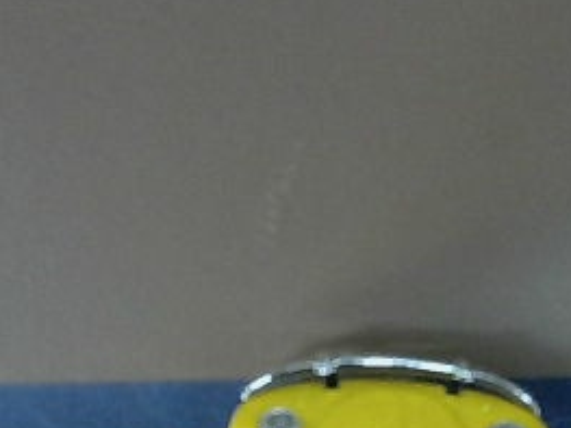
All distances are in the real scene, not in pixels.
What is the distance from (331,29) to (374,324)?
45mm

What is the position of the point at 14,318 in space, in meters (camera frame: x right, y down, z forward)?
(-0.042, 0.016, 0.157)

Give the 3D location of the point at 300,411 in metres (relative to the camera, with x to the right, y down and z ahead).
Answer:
(0.002, 0.027, 0.136)

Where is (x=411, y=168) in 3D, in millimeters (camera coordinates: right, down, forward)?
(19, -7, 154)

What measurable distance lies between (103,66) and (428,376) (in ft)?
0.219

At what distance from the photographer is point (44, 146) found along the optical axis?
0.155 m

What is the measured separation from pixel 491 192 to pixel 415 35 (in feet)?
0.086

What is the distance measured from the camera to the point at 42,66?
0.507 ft

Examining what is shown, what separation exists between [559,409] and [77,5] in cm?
9.6

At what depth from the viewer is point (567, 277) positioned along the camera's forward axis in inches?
6.08

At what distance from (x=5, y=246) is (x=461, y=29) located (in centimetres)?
7.6

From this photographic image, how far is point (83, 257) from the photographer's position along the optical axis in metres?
0.156

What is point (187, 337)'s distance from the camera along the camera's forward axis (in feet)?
0.514

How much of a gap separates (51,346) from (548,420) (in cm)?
7.9

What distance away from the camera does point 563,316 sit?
0.155 metres

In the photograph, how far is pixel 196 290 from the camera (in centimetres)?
15.6

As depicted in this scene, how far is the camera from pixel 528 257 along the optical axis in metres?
0.154

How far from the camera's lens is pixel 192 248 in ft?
0.511
